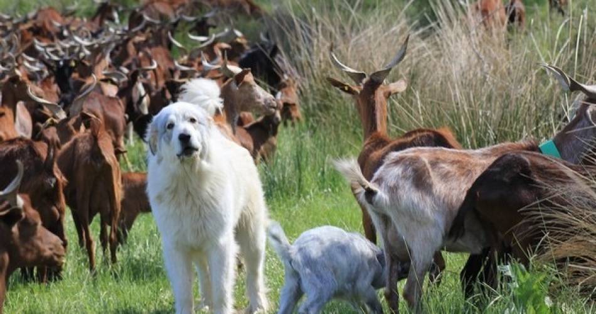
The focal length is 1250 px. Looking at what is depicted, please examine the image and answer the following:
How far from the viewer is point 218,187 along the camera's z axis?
8.70m

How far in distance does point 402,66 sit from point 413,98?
4.16ft

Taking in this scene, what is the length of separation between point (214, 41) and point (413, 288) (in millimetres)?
15493

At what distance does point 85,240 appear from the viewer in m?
11.2

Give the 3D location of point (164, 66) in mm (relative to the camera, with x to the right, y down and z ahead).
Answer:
(-2357, -1595, 21969)

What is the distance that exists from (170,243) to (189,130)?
84 centimetres

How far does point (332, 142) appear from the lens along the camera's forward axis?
1519 centimetres

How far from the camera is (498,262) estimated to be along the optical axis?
797cm

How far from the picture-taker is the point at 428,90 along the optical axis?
1376 cm

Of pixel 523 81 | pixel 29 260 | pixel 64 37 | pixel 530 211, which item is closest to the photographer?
pixel 530 211

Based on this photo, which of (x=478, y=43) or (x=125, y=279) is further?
(x=478, y=43)

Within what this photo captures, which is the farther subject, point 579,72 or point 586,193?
point 579,72

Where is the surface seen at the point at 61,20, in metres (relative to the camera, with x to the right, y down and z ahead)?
(-5.69, -3.29, 30.06)

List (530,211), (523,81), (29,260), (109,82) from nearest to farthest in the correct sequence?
(530,211), (29,260), (523,81), (109,82)

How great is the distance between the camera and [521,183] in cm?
762

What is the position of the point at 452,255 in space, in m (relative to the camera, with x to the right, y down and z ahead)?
(1.25, 0.79, 10.11)

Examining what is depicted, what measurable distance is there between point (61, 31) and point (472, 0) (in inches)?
413

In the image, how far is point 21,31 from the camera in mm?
27031

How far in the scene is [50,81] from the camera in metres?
20.0

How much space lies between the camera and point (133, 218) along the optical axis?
41.2 feet

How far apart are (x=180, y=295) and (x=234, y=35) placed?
15627 mm

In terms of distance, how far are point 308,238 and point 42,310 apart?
100 inches

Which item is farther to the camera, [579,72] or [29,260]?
[579,72]
